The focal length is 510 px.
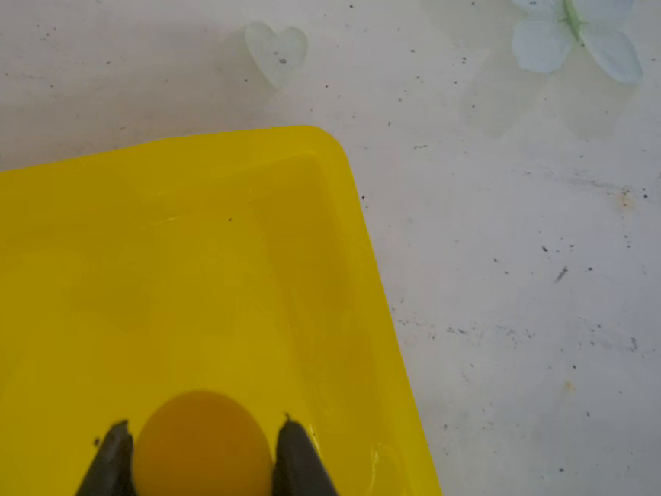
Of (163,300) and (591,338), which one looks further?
(591,338)

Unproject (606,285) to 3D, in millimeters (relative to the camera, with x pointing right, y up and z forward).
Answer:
(139, -15, 319)

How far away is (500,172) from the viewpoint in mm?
301

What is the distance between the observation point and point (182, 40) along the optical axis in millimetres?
234

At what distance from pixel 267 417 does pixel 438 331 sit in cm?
9.3

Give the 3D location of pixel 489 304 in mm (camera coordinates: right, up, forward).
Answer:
(74, -24, 288)

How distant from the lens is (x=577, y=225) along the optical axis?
317 millimetres

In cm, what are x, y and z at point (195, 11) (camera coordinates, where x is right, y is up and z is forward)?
(-6.7, 11.1, 23.9)

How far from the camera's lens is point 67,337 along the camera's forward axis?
19.8 cm

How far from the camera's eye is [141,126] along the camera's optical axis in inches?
8.75

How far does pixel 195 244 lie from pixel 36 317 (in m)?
0.072

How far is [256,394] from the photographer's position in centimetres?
23.0

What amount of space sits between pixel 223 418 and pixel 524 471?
0.240 metres

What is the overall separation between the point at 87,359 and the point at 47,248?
0.046m

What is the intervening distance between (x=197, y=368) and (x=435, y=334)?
0.386 feet

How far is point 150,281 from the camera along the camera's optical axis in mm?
214

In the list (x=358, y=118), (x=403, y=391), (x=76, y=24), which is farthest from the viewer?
(x=358, y=118)

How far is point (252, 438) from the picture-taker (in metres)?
0.080

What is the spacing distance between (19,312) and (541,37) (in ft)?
1.032

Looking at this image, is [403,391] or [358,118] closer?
[403,391]

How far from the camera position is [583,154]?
326 millimetres

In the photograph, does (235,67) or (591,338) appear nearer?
(235,67)

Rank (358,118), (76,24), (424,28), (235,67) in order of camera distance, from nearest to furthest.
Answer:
(76,24) < (235,67) < (358,118) < (424,28)
